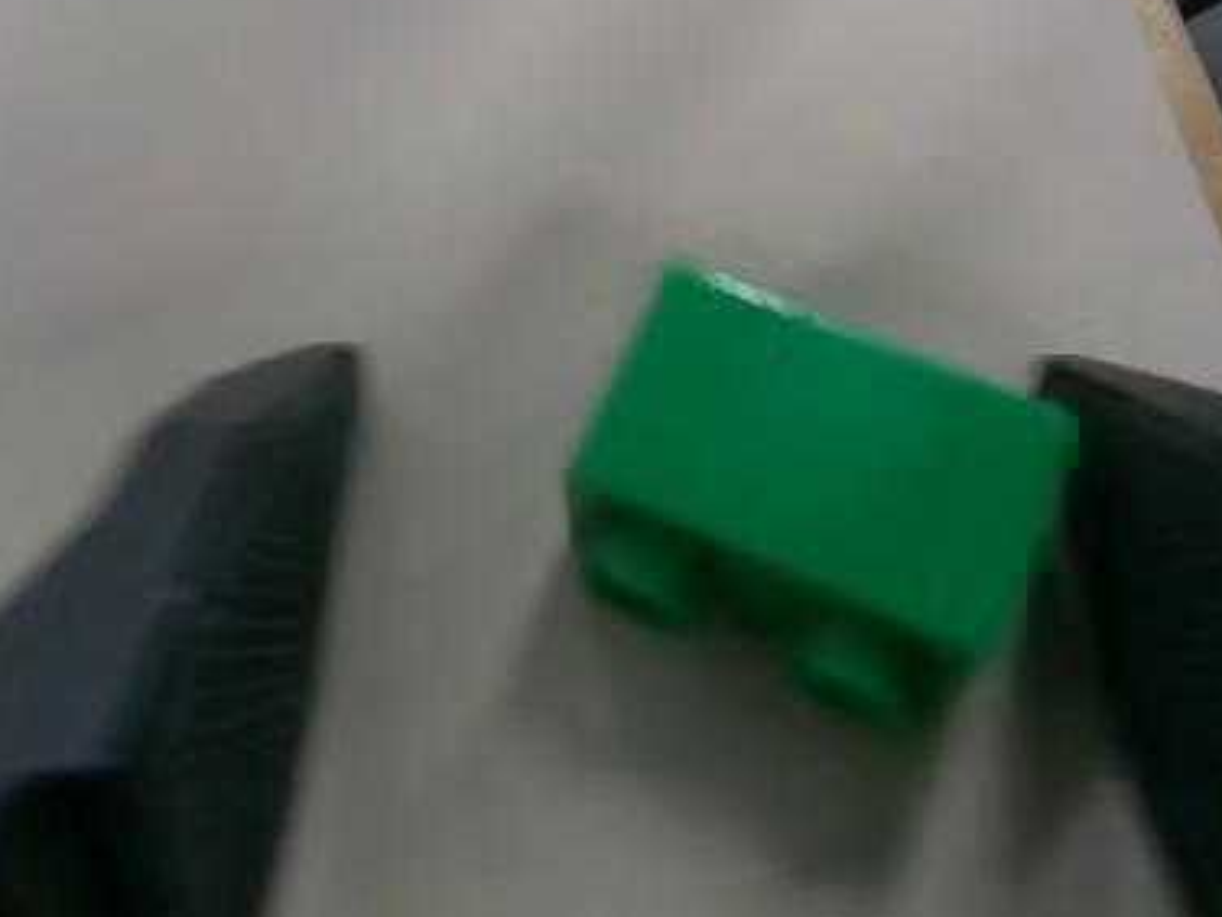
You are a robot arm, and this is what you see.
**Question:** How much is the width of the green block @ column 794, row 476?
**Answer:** Close to 2.9 cm.

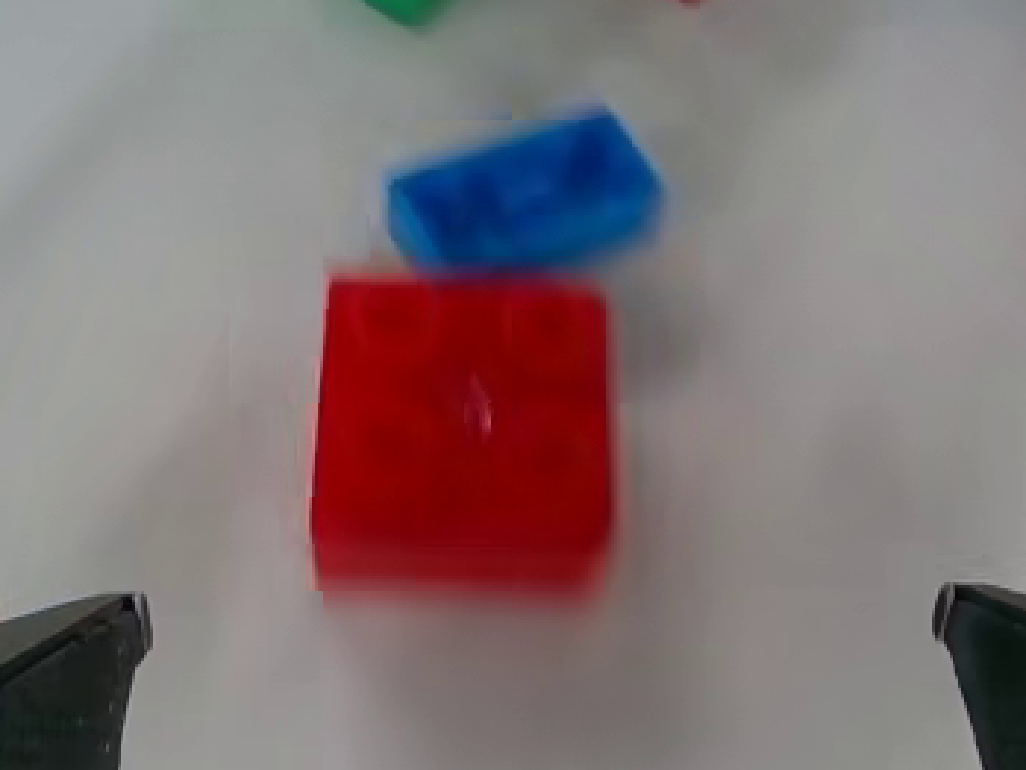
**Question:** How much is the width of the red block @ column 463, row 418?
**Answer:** Close to 3.3 cm.

